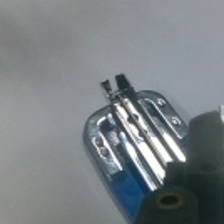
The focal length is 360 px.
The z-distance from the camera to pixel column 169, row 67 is 10.4in.
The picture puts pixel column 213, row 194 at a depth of 2.9in.
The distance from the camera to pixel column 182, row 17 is 11.7in.
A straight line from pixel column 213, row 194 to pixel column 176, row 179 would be 0.4in long.
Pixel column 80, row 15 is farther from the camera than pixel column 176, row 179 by 9.4in.
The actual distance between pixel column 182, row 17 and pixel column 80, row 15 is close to 3.4in.
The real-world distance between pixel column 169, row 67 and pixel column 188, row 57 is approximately 0.7in.
